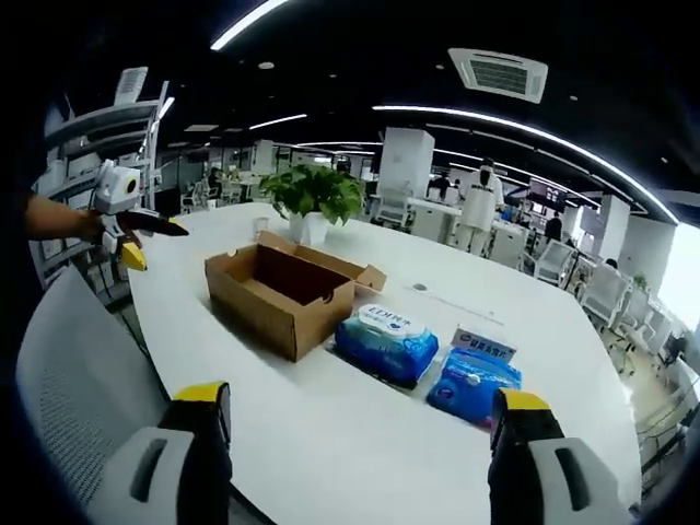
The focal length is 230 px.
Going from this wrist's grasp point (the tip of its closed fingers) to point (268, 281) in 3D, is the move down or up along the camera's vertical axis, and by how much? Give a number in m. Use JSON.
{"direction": "up", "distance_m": 0.056}

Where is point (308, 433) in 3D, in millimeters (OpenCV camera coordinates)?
(-63, 180, 226)

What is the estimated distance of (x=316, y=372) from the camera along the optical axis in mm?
319

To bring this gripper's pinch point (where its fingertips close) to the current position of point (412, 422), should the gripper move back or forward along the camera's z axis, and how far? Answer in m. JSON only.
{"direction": "forward", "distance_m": 0.128}

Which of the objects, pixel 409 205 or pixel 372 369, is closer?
pixel 372 369

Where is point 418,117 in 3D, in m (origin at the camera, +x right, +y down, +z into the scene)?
(1.288, -3.767, 4.196)

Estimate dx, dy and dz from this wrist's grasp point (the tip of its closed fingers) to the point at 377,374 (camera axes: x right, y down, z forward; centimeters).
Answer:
(1.3, 8.4, 20.0)

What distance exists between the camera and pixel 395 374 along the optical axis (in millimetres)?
311

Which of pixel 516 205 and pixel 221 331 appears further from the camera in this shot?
pixel 516 205

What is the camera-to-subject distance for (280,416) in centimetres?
24.0

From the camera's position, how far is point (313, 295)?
0.466m

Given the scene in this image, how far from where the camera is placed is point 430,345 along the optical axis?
33.0 centimetres

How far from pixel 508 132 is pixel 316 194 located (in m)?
5.260

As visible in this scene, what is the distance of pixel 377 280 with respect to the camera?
1.644ft

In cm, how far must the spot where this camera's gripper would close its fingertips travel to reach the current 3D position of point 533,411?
8.7

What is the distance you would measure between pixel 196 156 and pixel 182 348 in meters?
6.896

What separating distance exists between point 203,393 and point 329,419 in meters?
0.211

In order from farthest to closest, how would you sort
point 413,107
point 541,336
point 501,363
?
point 413,107 > point 541,336 > point 501,363

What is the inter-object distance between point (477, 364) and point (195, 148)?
23.801 ft

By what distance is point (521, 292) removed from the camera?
2.290 ft

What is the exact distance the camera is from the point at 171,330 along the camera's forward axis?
31.8cm

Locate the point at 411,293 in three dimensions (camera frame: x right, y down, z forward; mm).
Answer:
(129, 31, 587)

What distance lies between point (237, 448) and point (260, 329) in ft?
0.660

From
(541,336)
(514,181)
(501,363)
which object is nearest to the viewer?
(501,363)

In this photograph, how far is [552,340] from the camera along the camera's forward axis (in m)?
0.440

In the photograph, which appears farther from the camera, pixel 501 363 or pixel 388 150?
pixel 388 150

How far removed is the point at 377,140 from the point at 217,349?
626.8cm
